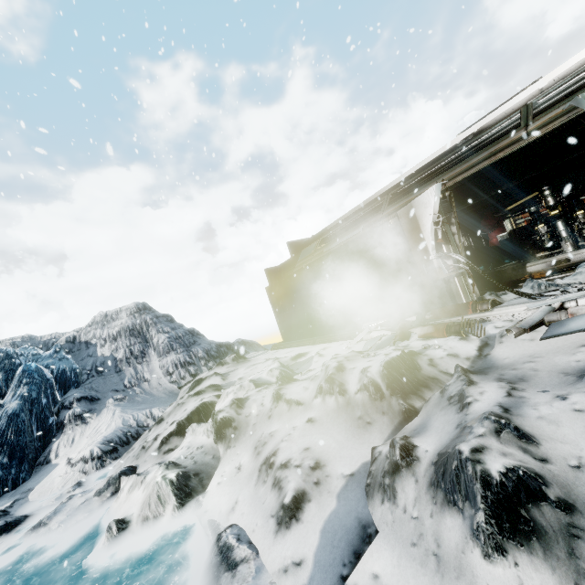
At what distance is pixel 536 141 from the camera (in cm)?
916

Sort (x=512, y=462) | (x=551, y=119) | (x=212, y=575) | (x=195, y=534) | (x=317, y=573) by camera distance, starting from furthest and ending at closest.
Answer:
(x=551, y=119), (x=195, y=534), (x=212, y=575), (x=317, y=573), (x=512, y=462)

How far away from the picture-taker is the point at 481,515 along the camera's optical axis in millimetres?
2080

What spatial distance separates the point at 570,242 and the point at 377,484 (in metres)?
11.8

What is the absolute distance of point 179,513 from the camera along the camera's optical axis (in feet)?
14.9

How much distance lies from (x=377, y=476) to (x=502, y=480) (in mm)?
1395

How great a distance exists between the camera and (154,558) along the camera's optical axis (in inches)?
163

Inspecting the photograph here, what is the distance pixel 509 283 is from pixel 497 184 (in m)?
4.21

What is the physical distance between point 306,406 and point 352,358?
1.17 metres

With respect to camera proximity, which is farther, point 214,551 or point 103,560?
point 103,560

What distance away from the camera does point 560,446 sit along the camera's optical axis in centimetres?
222

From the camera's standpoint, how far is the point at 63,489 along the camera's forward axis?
24.5 feet

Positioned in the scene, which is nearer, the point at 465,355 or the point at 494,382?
the point at 494,382

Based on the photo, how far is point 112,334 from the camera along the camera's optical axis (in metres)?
14.6

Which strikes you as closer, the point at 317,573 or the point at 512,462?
the point at 512,462

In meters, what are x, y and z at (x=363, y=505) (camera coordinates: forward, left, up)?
(3.07, -0.74, -2.23)

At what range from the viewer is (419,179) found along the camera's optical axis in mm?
8469

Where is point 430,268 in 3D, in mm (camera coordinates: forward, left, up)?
(6848, -3221, 567)

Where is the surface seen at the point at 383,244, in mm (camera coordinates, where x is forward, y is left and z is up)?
(8266, -2570, 1356)

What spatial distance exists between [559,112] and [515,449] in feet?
19.5

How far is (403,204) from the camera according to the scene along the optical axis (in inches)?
309

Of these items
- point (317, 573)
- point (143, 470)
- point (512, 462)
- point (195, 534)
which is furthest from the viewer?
point (143, 470)

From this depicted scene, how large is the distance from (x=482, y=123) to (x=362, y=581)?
10310 millimetres
